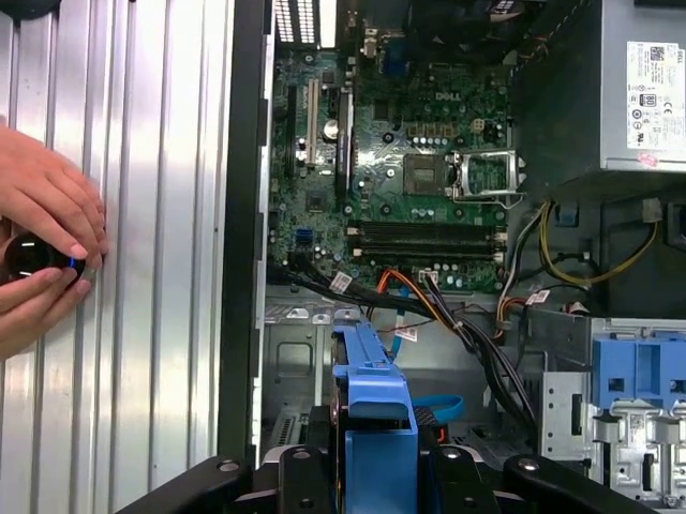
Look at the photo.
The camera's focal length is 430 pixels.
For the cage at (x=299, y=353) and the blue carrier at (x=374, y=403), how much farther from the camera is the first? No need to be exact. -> by 32 centimeters
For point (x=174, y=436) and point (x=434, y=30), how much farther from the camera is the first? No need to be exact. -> by 9 centimeters
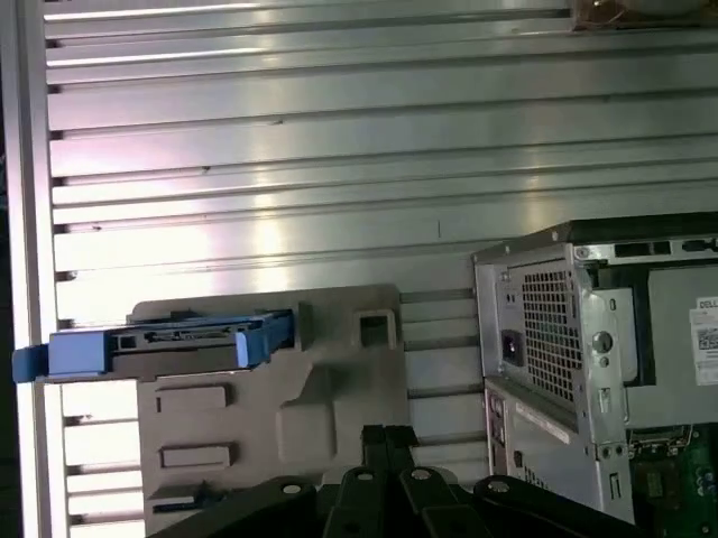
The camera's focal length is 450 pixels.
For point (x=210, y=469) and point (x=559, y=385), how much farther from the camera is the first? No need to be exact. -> by 9 centimeters
